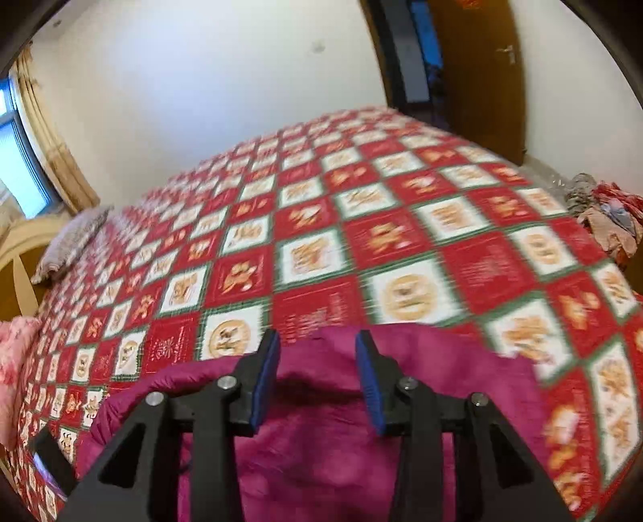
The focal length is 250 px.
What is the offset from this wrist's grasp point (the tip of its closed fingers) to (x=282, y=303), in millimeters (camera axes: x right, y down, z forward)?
(-39, -8, 129)

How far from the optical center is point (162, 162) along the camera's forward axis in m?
1.537

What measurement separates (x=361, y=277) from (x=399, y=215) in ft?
0.386

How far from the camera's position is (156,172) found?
5.147 ft

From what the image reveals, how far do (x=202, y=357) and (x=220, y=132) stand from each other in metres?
1.882

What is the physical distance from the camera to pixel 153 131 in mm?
1353

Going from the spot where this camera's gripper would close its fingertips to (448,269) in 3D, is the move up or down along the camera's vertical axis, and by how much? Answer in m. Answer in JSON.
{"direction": "up", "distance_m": 0.044}

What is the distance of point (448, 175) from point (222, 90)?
181.1 centimetres

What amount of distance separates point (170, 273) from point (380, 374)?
416 mm

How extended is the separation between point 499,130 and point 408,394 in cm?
228.9

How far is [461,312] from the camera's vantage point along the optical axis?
18.9cm

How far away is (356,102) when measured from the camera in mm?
1611

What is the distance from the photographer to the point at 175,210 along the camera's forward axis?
65.8 centimetres

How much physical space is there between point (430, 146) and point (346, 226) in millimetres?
343

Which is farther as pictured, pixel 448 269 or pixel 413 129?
pixel 413 129

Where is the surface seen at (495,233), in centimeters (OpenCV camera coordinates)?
(21.3, -5.2, 23.7)

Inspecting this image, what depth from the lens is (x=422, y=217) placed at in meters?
0.295

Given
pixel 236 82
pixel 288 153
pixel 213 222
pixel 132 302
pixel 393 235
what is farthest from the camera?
pixel 236 82

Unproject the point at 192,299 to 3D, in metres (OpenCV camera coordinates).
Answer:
(-0.174, 0.032, 0.310)

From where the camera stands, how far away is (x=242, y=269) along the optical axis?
0.323 m

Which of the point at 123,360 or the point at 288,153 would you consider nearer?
the point at 123,360

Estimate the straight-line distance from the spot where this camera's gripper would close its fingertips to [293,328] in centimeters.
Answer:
10.5

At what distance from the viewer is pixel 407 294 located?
8.66 inches

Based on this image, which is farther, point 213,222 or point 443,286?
point 213,222

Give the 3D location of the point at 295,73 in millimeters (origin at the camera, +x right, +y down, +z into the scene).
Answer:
(-164, -1520, 1374)

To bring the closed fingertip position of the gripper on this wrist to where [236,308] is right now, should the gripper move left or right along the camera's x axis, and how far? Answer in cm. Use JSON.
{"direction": "left", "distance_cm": 9.6}

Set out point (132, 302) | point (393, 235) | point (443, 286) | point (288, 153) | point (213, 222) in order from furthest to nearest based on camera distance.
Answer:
point (288, 153) → point (213, 222) → point (132, 302) → point (393, 235) → point (443, 286)
